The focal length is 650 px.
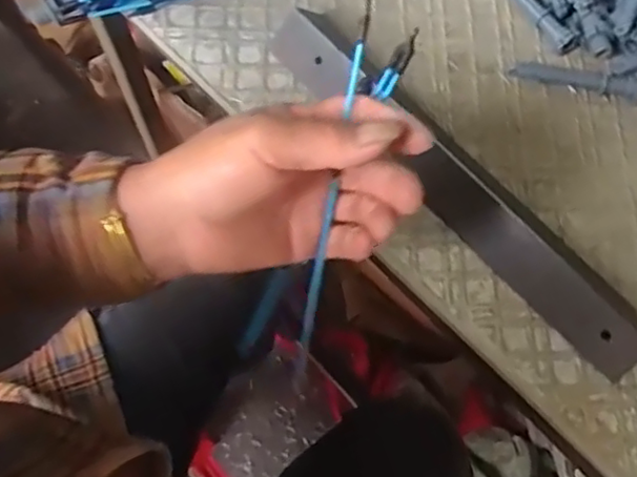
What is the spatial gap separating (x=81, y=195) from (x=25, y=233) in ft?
0.119

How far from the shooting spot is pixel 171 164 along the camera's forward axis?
0.295 meters

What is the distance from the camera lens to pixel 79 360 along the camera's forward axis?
1.779 feet

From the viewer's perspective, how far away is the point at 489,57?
47.0 centimetres

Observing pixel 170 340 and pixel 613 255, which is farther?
pixel 170 340

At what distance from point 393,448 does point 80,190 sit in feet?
1.344

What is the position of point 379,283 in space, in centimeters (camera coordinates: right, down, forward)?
(11.2, 8.1, 118.0)

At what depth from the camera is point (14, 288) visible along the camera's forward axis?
35.2cm

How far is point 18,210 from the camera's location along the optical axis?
12.25 inches

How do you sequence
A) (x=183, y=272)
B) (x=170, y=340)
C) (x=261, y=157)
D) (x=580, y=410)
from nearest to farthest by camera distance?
1. (x=261, y=157)
2. (x=183, y=272)
3. (x=580, y=410)
4. (x=170, y=340)

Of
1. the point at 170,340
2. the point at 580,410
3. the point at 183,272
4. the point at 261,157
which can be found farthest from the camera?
the point at 170,340

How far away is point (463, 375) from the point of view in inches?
40.49

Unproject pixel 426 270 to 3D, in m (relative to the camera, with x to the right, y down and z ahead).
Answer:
(0.069, 0.020, 0.414)

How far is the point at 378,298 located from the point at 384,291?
1.7 cm

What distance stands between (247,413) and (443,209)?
0.758 meters

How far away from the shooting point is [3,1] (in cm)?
124.6

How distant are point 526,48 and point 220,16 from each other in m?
0.225

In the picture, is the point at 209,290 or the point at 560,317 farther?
the point at 209,290

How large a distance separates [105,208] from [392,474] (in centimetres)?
39.3

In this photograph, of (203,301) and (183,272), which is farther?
(203,301)

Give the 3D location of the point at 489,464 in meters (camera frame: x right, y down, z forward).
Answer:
(0.265, 0.352, 1.001)

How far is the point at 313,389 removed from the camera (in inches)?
44.71

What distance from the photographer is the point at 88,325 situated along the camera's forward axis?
1.827 feet
